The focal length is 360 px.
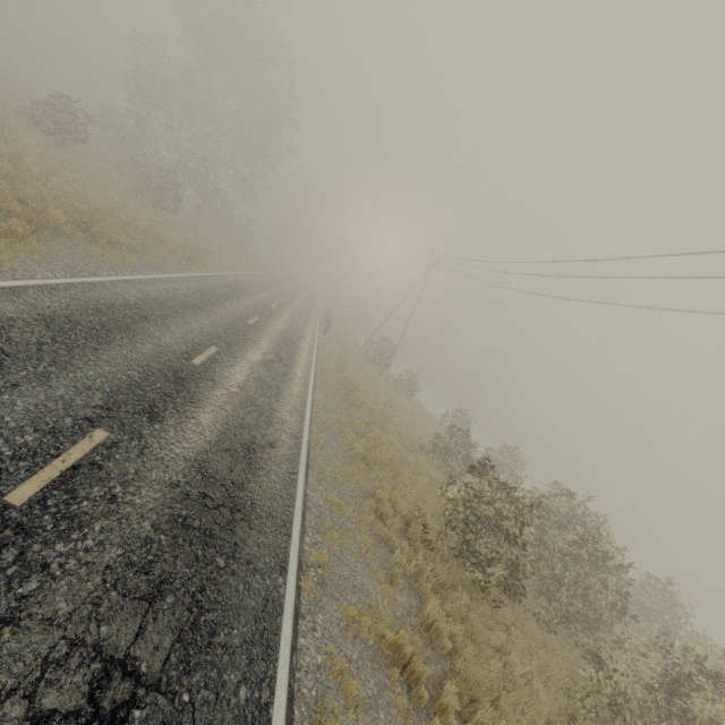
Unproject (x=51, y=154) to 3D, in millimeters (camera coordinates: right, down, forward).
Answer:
(-16902, -11299, 19703)

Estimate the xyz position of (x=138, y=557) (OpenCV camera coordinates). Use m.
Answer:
(-2.67, 2.33, 4.32)

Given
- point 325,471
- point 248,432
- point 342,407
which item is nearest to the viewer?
point 248,432

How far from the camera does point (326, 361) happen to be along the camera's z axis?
21531 mm

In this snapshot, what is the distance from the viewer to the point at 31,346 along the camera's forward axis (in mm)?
6156

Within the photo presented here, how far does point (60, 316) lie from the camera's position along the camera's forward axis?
24.5ft

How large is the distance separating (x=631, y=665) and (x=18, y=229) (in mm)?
18669

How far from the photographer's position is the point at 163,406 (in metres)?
7.11

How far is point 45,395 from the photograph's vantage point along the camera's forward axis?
543cm

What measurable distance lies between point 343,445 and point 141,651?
8939 mm

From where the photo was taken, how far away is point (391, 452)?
15.1m

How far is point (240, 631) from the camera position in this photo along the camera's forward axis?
4461 mm

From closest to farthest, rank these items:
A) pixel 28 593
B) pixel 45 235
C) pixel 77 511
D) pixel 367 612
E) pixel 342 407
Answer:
pixel 28 593 → pixel 77 511 → pixel 367 612 → pixel 45 235 → pixel 342 407

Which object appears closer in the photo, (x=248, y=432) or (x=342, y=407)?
(x=248, y=432)

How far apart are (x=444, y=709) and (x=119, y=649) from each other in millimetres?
4934

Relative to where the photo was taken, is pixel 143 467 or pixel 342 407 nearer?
pixel 143 467

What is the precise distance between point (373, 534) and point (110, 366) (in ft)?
22.4

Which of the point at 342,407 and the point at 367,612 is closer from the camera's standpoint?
the point at 367,612

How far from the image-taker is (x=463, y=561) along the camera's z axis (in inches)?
399

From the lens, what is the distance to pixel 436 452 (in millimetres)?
17703

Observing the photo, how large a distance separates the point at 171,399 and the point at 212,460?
1.73 meters
